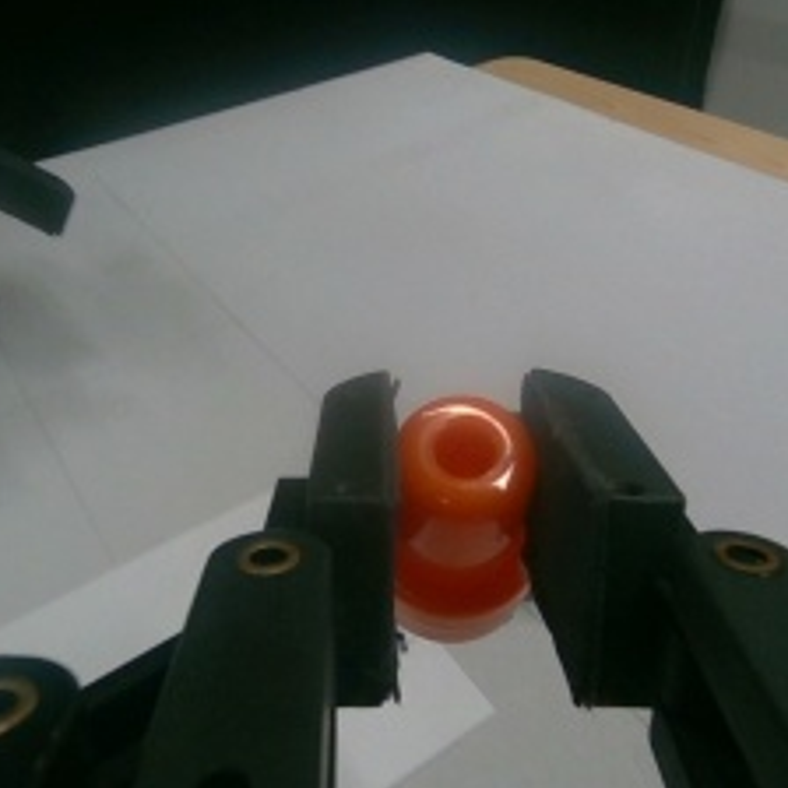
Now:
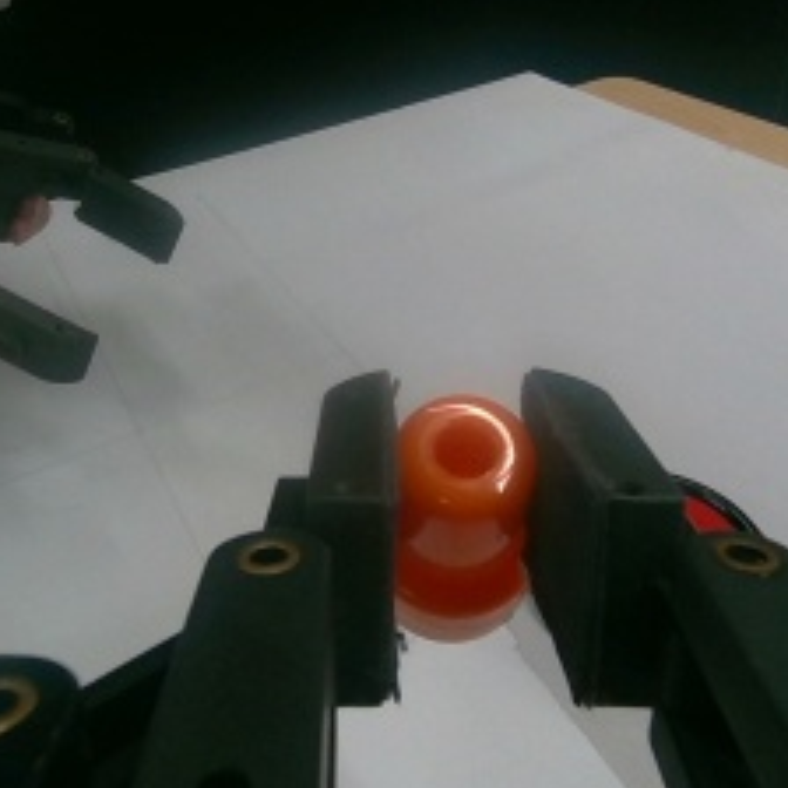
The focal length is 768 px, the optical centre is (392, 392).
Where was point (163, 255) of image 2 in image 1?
[55, 227]
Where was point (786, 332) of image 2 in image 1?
[654, 288]
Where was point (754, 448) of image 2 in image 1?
[619, 393]
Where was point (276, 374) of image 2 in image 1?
[169, 341]
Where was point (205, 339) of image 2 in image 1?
[99, 310]
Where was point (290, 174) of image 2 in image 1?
[189, 149]
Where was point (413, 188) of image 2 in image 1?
[310, 161]
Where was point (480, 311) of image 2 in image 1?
[370, 276]
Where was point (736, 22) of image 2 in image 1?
[639, 6]
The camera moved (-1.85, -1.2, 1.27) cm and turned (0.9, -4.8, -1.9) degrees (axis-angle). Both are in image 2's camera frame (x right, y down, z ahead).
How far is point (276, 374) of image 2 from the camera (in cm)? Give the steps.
In image 1: (169, 341)
Lens distortion: small
With the camera's turn undone = (169, 341) rotated by (-0.9, 4.8, 1.9) degrees = (239, 348)
Disparity in x = 239 - 276 = -37 px
Pixels from centre = 239 - 392 = -153 px
Depth = (focal length * move right - pixels from centre * move ahead) / disparity = (768 * (-1.85) - (-153) * 1.27) / (-37) = (-1420.8 - (-194.31)) / (-37) = -1226.49 / (-37) = 33.1 cm
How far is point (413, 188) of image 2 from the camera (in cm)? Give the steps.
In image 1: (310, 161)
Lens distortion: small
With the camera's turn undone = (310, 161) rotated by (-0.9, 4.8, 1.9) degrees = (382, 174)
Disparity in x = 382 - 413 = -31 px
Pixels from centre = 382 - 392 = -10 px
Depth = (focal length * move right - pixels from centre * move ahead) / disparity = (768 * (-1.85) - (-10) * 1.27) / (-31) = (-1420.8 - (-12.7)) / (-31) = -1408.1 / (-31) = 45.4 cm
